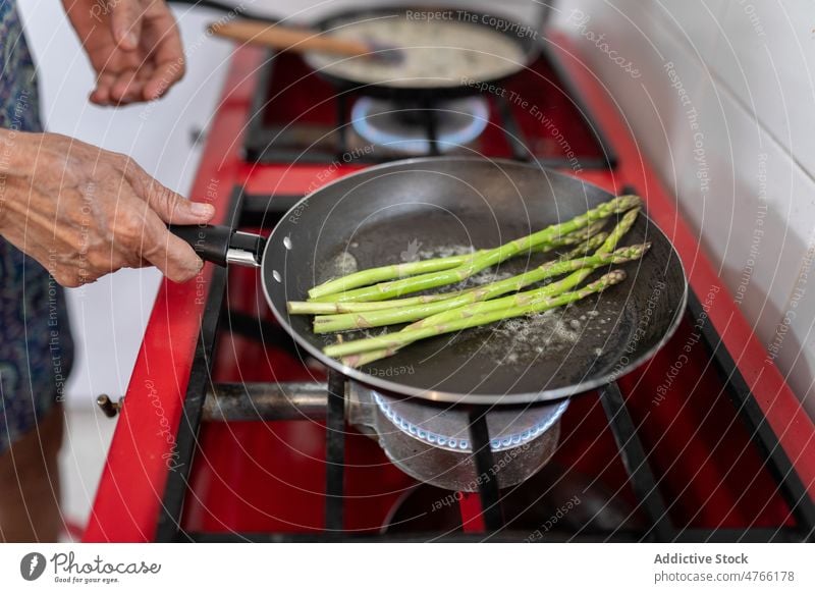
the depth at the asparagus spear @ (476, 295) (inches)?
27.6 in

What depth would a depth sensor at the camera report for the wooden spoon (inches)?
36.4 in

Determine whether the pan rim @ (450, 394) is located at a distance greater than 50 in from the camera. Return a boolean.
false

